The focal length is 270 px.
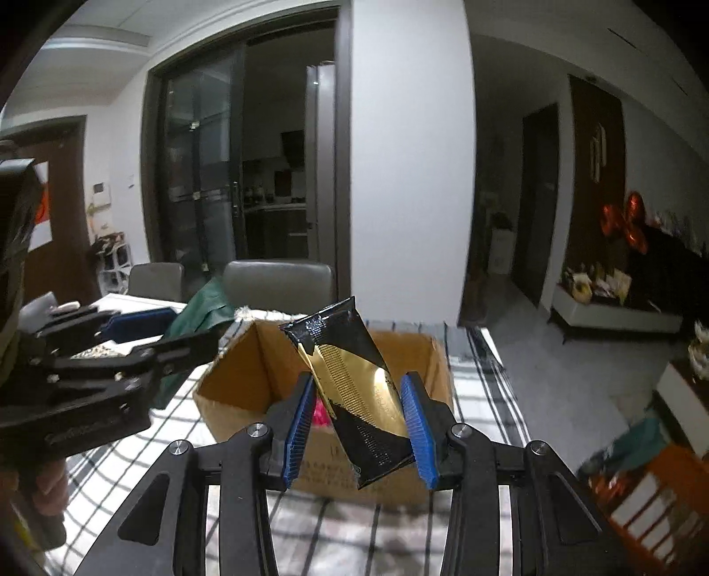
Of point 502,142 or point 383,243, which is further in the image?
point 502,142

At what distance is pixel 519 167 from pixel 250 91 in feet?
11.957

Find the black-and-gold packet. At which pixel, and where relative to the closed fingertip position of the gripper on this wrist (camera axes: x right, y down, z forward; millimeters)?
(361, 395), offset (0, 2, -16)

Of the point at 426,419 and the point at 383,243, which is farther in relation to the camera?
the point at 383,243

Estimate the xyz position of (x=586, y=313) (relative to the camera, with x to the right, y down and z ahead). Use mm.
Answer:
(1769, 67, 1571)

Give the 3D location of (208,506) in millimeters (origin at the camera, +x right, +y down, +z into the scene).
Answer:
(-180, 241, 223)

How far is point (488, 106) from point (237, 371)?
12.197ft

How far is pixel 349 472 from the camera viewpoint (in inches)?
8.42

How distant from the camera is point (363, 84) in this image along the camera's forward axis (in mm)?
991

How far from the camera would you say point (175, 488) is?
1.90 inches

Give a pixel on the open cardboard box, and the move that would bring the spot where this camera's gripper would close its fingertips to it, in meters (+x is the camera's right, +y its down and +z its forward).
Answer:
[248, 377], offset (-0.140, 0.055, 0.189)

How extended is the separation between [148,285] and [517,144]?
3736mm

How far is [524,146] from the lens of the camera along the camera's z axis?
2394mm

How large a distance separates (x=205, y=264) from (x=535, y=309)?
9.551 feet

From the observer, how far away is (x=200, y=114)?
122.3 cm

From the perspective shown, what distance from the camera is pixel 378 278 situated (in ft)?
4.649

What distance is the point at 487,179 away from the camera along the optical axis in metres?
2.934

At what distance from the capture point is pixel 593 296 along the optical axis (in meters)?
1.554

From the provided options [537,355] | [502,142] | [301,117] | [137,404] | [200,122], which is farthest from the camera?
[301,117]
